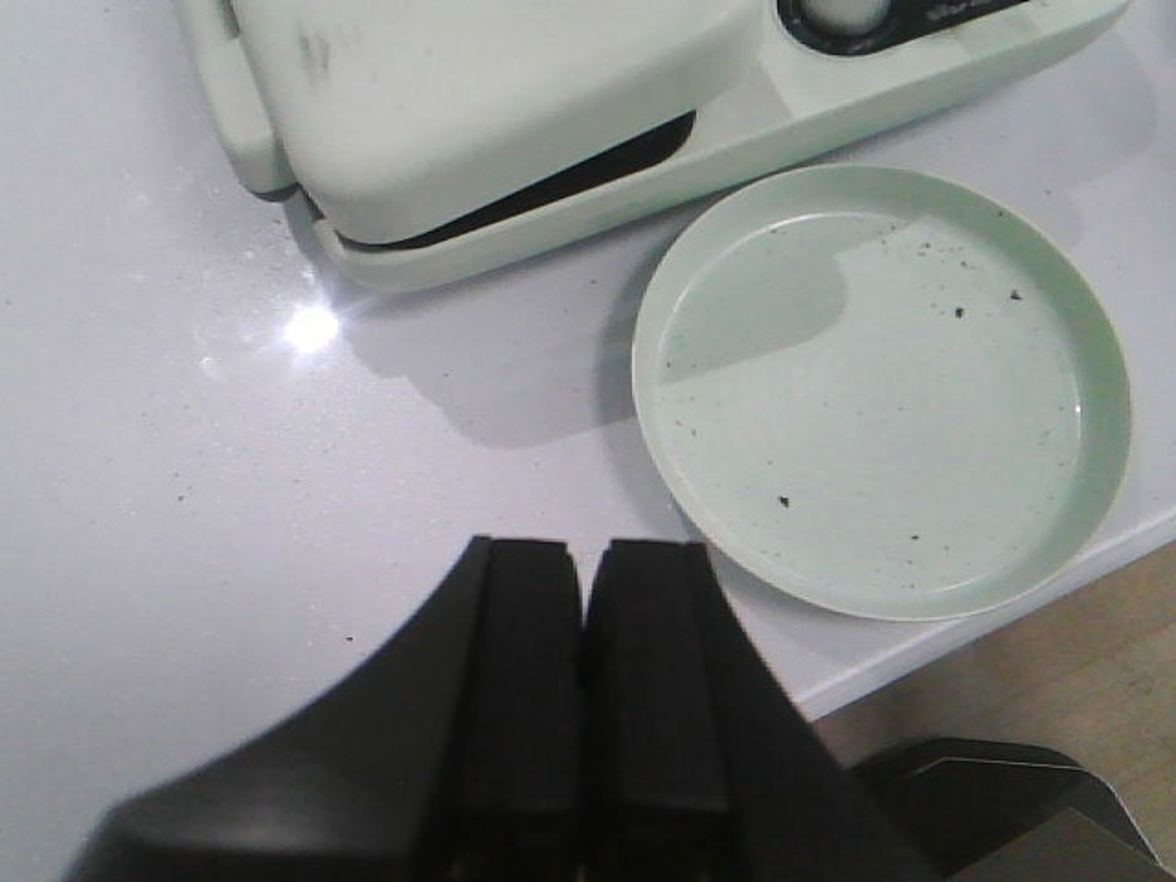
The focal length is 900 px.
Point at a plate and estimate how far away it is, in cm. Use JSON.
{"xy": [879, 375], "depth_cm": 36.4}
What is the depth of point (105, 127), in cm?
41.2
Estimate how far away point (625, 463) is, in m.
0.355
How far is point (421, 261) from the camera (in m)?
0.320
